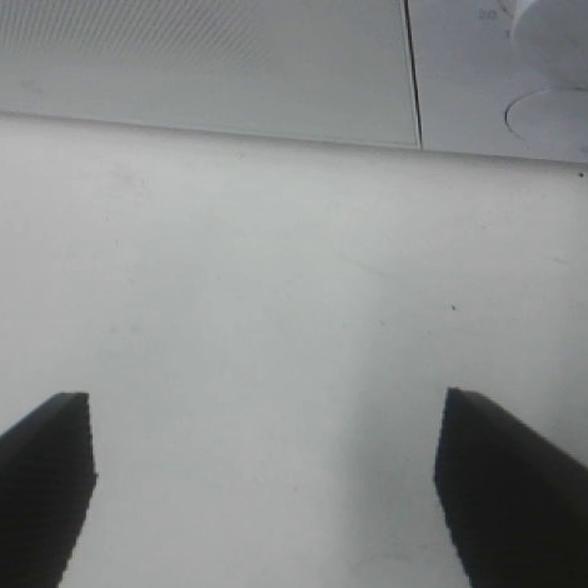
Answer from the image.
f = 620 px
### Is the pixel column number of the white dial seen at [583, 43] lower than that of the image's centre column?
No

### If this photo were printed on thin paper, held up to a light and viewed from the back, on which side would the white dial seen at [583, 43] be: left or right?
Left

